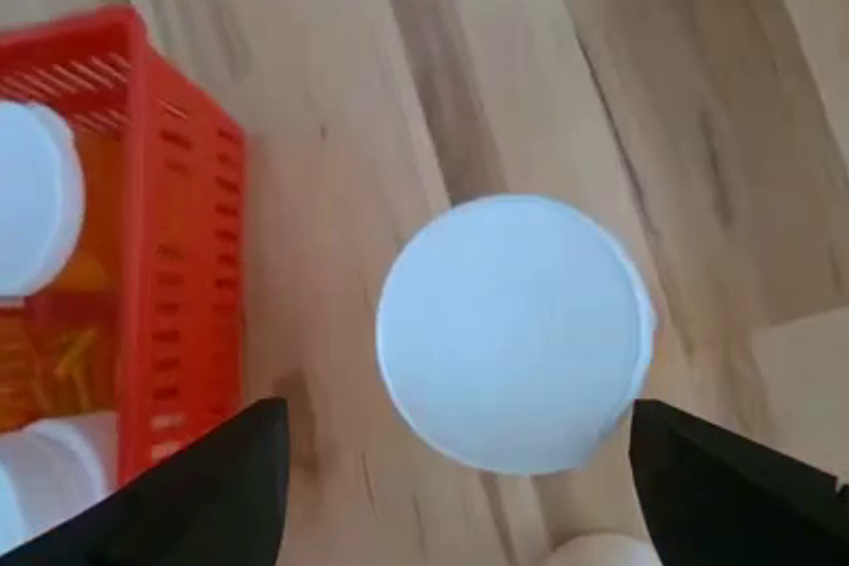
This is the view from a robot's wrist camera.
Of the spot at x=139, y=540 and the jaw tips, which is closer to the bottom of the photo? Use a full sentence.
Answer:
The spot at x=139, y=540 is nearer the bottom of the photo than the jaw tips.
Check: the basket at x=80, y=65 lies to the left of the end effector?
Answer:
yep
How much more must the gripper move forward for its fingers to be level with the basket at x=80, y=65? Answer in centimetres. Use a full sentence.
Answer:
The fingertips would come level with the basket at x=80, y=65 after a forward move of 9.1 centimetres.
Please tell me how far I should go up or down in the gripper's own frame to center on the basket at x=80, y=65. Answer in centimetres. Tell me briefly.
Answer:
You'd move 5.2 centimetres up.
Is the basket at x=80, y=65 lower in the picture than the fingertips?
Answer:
Nope.
